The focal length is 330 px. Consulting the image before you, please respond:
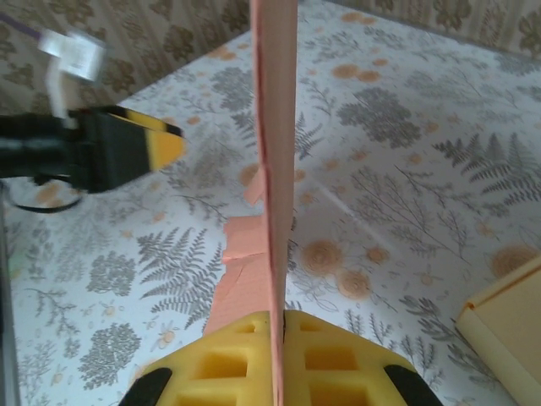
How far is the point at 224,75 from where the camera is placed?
59.3 cm

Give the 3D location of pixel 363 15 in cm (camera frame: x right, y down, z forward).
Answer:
(16.9, -35.1, 61.4)

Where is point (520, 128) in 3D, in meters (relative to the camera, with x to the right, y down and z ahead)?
(0.282, -0.084, 0.371)

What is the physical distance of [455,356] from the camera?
0.831 ft

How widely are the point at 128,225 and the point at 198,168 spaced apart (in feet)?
0.38

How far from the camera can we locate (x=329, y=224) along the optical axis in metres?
0.35

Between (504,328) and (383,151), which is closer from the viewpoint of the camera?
(504,328)

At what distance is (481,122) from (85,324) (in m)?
0.50

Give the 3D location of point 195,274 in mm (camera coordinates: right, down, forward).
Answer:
(-82, 76, 351)

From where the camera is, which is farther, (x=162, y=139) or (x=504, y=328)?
(x=162, y=139)

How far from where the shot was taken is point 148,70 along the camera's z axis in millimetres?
678

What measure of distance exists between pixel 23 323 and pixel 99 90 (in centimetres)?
45.9

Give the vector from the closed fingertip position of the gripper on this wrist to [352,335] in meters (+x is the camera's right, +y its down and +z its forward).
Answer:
(0.017, -0.005, -0.018)

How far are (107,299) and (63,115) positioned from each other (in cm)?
19.6

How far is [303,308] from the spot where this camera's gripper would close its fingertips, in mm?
220

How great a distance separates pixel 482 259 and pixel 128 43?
67.6 centimetres

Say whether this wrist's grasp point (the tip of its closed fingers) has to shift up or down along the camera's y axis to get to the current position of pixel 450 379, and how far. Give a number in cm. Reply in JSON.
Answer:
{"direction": "down", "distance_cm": 9.7}

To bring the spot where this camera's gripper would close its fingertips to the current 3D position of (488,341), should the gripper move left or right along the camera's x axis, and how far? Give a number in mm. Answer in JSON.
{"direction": "right", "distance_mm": 150}

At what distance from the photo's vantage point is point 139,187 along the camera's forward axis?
458 mm

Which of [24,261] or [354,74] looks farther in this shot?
[354,74]

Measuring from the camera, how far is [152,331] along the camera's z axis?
0.32 meters

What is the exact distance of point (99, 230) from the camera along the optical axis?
424 millimetres

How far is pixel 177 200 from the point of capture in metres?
0.43

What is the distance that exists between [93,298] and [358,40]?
55.5cm

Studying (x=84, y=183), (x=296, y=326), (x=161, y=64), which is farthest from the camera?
(x=161, y=64)

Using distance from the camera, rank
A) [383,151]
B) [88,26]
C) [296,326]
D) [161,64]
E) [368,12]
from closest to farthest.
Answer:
[296,326], [383,151], [88,26], [368,12], [161,64]

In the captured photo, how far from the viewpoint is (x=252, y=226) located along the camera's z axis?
1.215 feet
